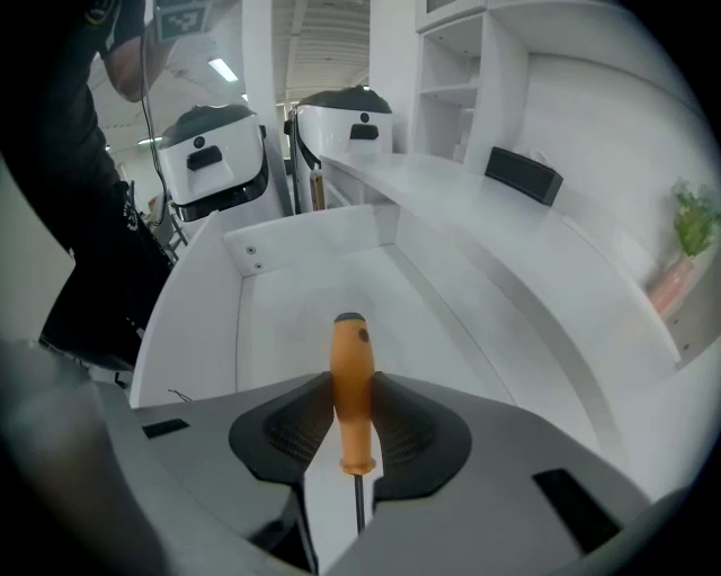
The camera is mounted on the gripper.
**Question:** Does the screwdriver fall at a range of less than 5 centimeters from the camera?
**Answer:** No.

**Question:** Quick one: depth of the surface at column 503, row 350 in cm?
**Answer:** 14.7 centimeters.

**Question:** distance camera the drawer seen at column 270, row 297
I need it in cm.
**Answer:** 23.2 centimeters.

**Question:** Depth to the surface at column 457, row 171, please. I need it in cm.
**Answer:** 33.8 centimeters.

